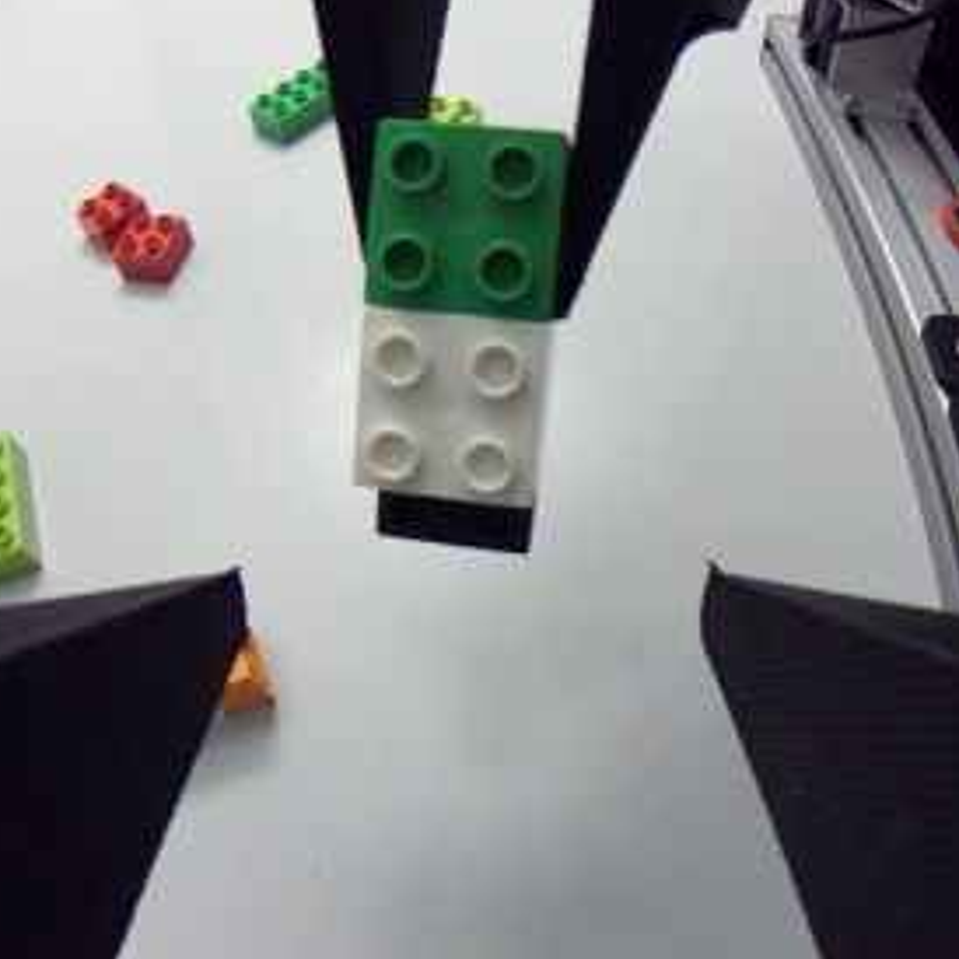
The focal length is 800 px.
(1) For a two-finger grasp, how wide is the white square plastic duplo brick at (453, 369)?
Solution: 0.030 meters
